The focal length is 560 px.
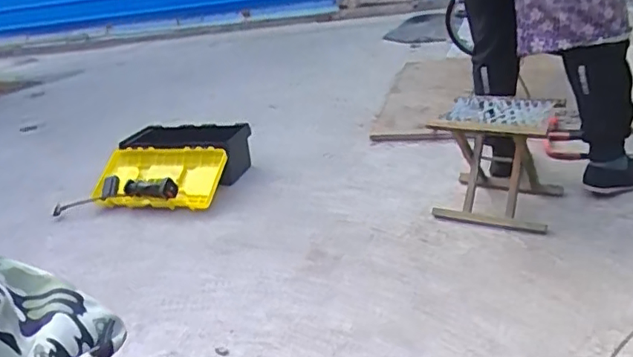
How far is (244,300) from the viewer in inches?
51.84

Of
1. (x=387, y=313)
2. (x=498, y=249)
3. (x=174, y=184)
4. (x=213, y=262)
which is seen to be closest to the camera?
(x=387, y=313)

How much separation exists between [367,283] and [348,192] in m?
0.519

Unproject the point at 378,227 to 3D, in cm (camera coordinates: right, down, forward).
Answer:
(17.5, 13.7, 158.8)

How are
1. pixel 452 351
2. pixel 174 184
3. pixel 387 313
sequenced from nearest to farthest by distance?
1. pixel 452 351
2. pixel 387 313
3. pixel 174 184

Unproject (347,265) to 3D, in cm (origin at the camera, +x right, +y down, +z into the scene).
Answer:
(7.7, 21.6, 140.1)

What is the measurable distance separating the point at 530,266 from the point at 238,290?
2.309 ft

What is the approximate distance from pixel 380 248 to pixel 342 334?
0.349 meters

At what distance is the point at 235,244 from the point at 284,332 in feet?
1.485

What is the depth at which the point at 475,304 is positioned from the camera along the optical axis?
3.998 feet

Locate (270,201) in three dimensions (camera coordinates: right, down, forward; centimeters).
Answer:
(-15.3, 7.5, 185.5)

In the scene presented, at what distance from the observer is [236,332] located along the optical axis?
123.7 cm

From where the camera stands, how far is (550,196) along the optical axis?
1.665 m

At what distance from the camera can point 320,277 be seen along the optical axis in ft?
4.559

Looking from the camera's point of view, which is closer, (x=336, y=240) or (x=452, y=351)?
(x=452, y=351)

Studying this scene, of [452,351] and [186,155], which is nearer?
[452,351]

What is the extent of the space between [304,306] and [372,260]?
234mm

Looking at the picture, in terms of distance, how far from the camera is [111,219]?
5.979ft

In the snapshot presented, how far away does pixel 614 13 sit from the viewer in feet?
5.233

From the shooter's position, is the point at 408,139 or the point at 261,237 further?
the point at 408,139

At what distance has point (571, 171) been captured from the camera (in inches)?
73.00

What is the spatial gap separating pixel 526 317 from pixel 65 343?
1046 millimetres

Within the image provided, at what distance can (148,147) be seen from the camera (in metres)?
1.906
